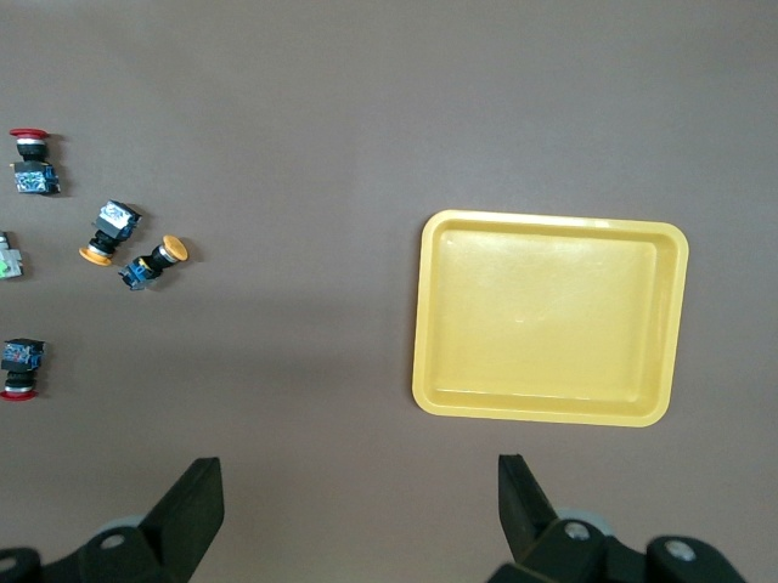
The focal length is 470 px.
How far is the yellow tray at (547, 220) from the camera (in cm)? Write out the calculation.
Real size ≈ 33.7 cm
Edge pixels: (416, 311), (679, 326)
Apparent size = √((679 − 416)² + (326 − 311)²) = 263 px
Depth = focal length × real size ÷ apparent size = 470 × 33.7 ÷ 263 = 60.2 cm
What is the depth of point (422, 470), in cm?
64.8
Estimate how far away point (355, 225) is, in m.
0.61
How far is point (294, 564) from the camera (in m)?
0.67
